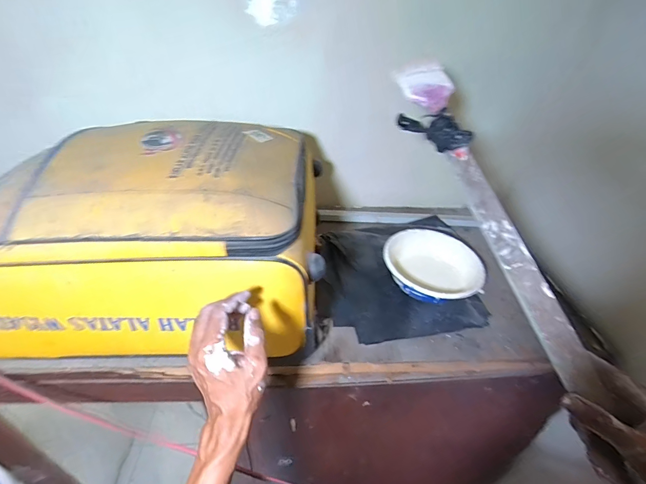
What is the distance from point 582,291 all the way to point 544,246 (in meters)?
0.190

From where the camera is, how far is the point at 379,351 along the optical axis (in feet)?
1.913

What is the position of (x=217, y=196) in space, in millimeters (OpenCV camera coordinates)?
(-140, -61, 441)

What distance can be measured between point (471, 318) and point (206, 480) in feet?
1.703

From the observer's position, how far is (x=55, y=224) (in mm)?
428

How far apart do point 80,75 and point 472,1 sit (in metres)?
1.180

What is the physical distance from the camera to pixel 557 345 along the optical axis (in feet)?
1.147

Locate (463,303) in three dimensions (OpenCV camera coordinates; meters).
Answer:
(0.286, 0.125, 0.678)

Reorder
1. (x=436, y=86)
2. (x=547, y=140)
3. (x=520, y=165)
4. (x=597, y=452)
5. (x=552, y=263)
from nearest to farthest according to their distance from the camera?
(x=597, y=452)
(x=436, y=86)
(x=547, y=140)
(x=520, y=165)
(x=552, y=263)

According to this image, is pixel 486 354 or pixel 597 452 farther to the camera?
pixel 486 354

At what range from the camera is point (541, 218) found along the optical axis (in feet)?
3.283

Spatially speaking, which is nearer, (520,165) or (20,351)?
(20,351)

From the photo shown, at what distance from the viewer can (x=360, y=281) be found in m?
0.700

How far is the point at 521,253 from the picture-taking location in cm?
39.0

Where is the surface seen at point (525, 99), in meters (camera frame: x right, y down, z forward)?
(0.542, -0.381, 0.890)

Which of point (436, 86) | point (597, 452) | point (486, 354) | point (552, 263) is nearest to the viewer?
point (597, 452)

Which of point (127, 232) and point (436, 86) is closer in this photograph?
point (127, 232)

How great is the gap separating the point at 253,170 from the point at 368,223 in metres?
0.419

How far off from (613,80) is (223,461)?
793mm

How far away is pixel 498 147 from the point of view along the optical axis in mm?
1037

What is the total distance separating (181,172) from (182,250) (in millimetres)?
124

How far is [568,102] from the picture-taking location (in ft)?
2.356

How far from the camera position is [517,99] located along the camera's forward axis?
36.60 inches
